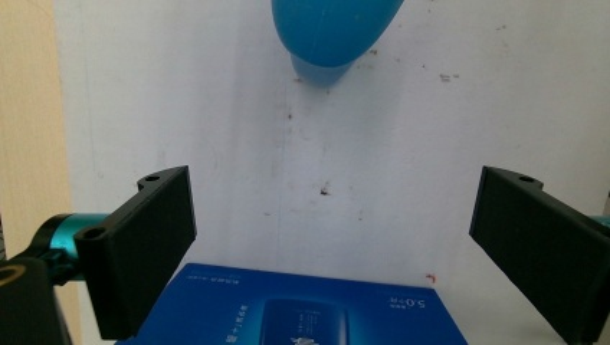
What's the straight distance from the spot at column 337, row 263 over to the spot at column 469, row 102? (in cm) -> Around 18.8 centimeters, point to point.
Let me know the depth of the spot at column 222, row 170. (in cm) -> I'd say 28.7 centimeters.
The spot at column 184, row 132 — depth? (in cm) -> Close to 28.2 centimeters.
